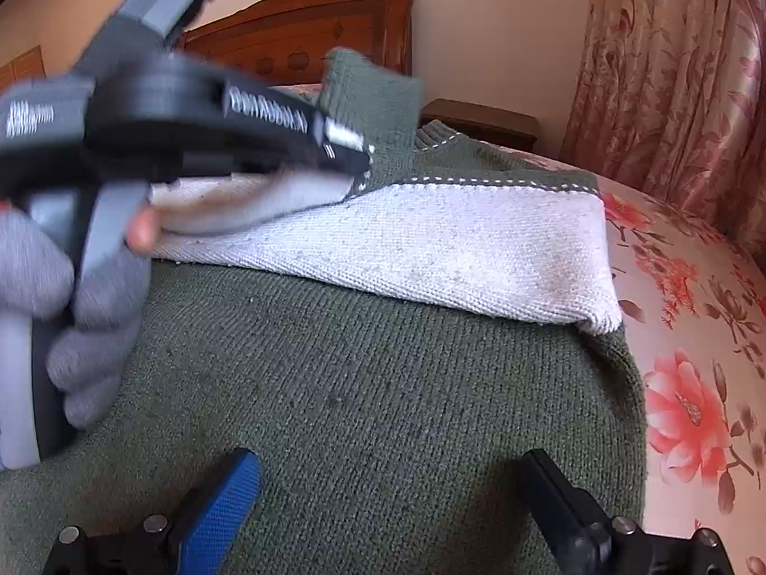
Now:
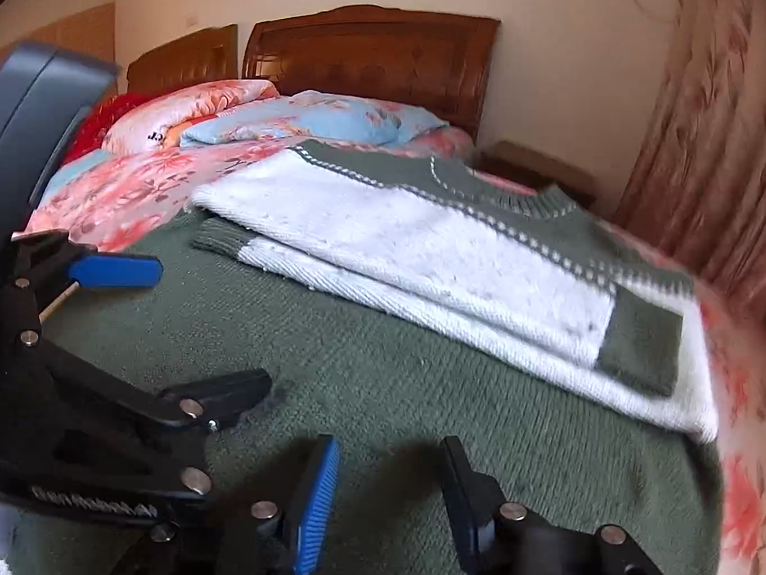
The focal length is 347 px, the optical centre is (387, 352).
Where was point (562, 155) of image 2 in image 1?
[500, 103]
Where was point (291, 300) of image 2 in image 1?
[161, 277]
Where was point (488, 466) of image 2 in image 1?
[299, 383]
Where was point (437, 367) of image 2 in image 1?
[265, 300]
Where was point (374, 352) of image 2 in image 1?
[214, 301]
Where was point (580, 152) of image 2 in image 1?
[517, 98]
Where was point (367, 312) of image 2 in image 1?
[214, 269]
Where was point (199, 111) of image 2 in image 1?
hidden
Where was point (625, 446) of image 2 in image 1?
[481, 349]
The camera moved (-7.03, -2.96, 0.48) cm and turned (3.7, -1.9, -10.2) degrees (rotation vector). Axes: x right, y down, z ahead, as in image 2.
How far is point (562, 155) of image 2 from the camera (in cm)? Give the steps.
In image 1: (500, 103)
Lens distortion: too large to triangulate
Depth ≈ 123.5 cm
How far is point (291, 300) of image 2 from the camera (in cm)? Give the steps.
In image 1: (161, 277)
Lens distortion: too large to triangulate
Depth ≈ 17.4 cm
